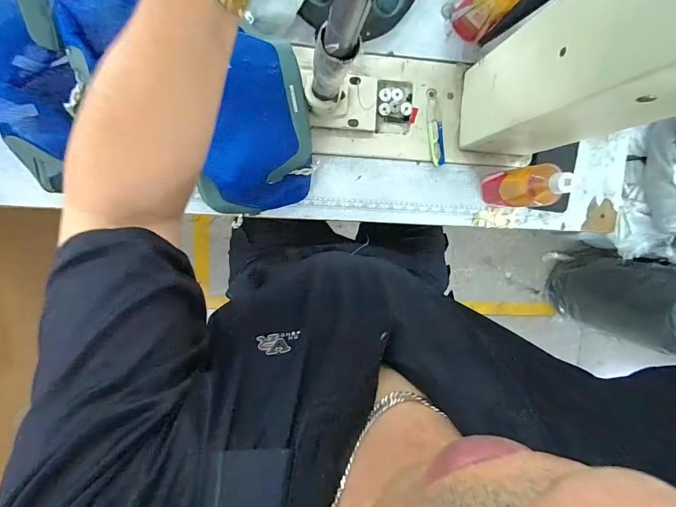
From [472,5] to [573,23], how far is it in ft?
0.708

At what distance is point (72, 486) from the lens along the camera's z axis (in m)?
0.166

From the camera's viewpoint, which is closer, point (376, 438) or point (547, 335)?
point (376, 438)

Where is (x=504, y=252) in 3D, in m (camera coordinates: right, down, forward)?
(0.708, -0.006, 1.552)

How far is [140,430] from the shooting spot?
18.9cm

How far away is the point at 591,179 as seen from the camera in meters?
0.745

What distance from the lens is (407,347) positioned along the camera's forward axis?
0.430 meters

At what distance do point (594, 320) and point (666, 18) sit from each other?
1.296 metres

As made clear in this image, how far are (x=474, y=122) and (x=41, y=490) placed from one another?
68.9cm

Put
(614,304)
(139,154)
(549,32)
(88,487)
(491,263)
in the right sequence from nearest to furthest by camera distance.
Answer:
1. (88,487)
2. (139,154)
3. (549,32)
4. (614,304)
5. (491,263)

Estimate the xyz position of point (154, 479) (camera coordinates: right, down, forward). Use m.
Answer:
(-0.087, 0.108, 0.174)

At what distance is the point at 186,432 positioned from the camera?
0.628 feet

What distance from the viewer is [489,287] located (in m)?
1.561

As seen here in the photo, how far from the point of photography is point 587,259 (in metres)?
1.409

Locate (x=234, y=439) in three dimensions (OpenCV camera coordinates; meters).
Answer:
(-0.055, 0.098, 0.193)

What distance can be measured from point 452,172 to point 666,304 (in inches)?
34.34

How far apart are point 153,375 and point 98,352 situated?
1.26 inches

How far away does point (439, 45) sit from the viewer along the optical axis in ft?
2.185

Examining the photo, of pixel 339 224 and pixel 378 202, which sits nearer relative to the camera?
pixel 378 202

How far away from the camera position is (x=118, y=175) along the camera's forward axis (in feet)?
0.841

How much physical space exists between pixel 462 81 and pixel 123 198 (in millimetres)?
629

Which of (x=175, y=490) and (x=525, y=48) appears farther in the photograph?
(x=525, y=48)

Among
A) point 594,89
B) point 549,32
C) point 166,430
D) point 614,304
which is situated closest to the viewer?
point 166,430
